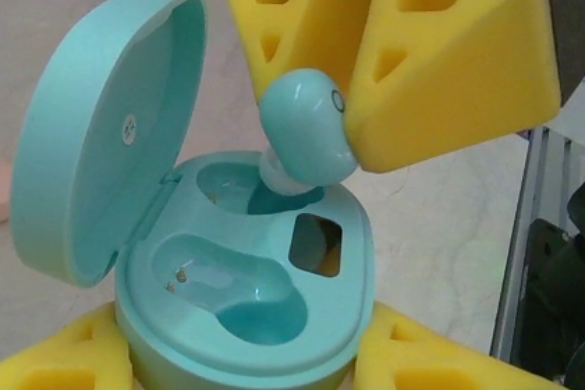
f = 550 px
(1) Camera-to-blue earbud range?
(1) 3 inches (2) 6 inches (3) 17 inches (4) 10 inches
Solution: 1
(2) Give me the direct distance from the blue earbud at (301, 106) to the light blue charging case at (245, 282).
(1) 2 inches (2) 1 inch
Solution: 2
(3) Tell me how far into the scene the light blue charging case sits, measured from the camera. Round it.
Solution: 3 inches
